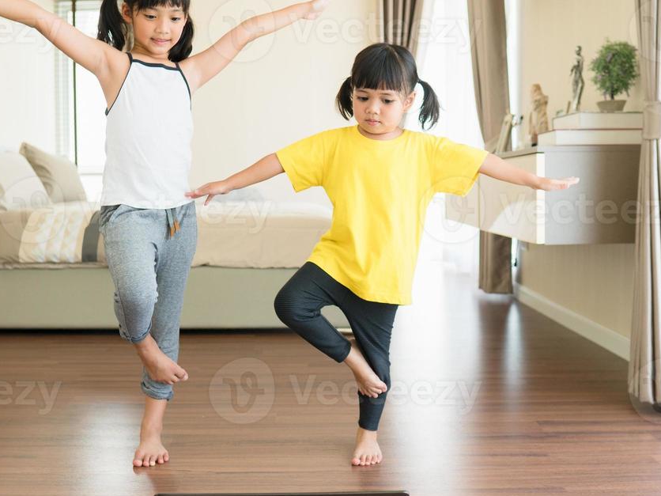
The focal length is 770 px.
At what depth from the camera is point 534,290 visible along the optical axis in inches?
180

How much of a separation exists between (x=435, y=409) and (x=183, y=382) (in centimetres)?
91

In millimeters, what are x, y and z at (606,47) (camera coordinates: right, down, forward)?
(1043, -760, 2968)

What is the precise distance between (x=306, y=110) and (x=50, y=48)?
2.17 m

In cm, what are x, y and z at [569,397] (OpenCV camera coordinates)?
(79, 49, 261)

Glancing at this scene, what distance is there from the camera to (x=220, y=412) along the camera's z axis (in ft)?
7.95

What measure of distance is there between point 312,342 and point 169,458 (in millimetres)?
485

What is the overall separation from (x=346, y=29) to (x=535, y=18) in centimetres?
240

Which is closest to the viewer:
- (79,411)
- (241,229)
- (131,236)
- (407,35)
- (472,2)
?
(131,236)

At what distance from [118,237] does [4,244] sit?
2.03 meters

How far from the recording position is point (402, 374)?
293 centimetres

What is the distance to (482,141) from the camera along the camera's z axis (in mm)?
4790

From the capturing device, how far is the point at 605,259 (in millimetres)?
3451

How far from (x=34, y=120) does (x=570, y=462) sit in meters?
5.12

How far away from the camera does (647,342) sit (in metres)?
2.39

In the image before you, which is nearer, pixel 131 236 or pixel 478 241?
pixel 131 236

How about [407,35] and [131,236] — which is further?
[407,35]

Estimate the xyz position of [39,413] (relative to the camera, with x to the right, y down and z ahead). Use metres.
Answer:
(-0.92, 0.52, 2.41)

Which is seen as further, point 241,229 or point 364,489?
point 241,229

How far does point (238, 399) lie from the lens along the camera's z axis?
8.40 feet

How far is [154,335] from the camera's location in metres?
1.99

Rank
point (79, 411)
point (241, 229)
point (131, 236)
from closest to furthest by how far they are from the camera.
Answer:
point (131, 236)
point (79, 411)
point (241, 229)

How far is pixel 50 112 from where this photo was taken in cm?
626
